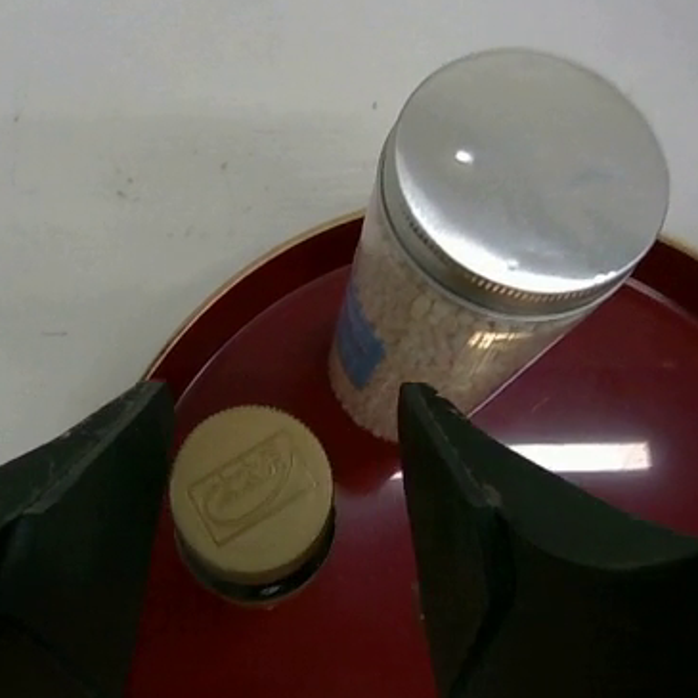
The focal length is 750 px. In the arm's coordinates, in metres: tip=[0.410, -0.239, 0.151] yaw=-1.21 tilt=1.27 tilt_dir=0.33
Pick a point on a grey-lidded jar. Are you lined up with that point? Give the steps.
Grey-lidded jar: pixel (517, 209)
Where the gripper would land if lowered straight down: (255, 500)
Error right in the picture: about 0.045 m
Error up in the picture: about 0.034 m
Picture right, in the arm's axes = (cos(yaw), sin(yaw)) = (cos(-1.21), sin(-1.21)) = (0.353, -0.936)
Picture up, in the arm's axes = (-sin(yaw), cos(yaw)) = (0.936, 0.353)
Move = error right * picture right + error up * picture up = 0.045 * (0.353, -0.936) + 0.034 * (0.936, 0.353) = (0.048, -0.030) m
Target = tip + move = (0.410, -0.239) + (0.048, -0.030) = (0.458, -0.269) m
Length of the move = sqrt(0.048^2 + (-0.030)^2) = 0.057 m
Lined up (within 0.02 m)? 0.057 >= 0.02, so no
